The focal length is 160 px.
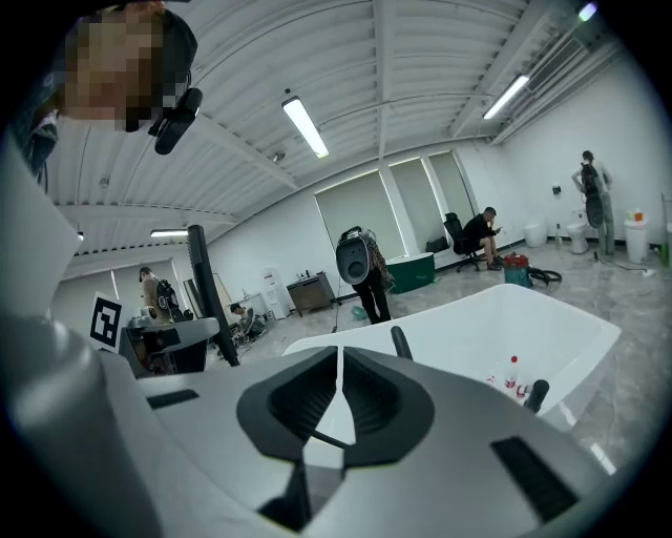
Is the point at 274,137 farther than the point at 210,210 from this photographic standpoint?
No

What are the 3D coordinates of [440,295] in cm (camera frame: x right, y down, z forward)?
(147.8, 42.9, 207.0)

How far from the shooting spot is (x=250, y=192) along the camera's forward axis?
2.801 metres

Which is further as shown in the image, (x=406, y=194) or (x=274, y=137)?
(x=406, y=194)

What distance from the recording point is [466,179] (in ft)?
8.467

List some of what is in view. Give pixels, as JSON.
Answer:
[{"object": "bathtub", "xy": [536, 316]}]

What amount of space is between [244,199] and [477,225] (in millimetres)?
4447

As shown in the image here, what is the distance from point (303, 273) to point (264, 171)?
2.227 metres

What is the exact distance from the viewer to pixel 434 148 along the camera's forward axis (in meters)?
2.658

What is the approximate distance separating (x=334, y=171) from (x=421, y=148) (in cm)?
199.4

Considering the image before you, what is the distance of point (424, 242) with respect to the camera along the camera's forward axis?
10.160ft

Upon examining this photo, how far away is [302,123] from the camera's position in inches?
53.56

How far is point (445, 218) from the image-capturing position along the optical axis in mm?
2854

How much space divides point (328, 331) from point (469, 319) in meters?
1.949

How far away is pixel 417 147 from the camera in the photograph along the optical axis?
273.8 cm

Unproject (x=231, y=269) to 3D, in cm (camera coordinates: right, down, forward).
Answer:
(-295.8, 7.9, 381.4)

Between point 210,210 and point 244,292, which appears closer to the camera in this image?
point 210,210

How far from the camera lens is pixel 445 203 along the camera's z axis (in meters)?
2.808
